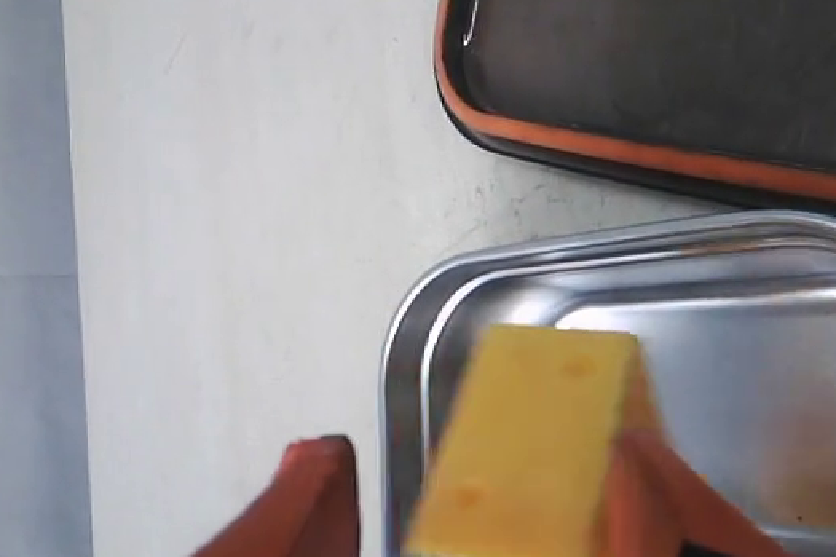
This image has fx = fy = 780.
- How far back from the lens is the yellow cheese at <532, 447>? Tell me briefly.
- Maybe 13.1 centimeters.
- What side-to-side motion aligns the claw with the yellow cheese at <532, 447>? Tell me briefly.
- 0.8 centimeters right, more or less.
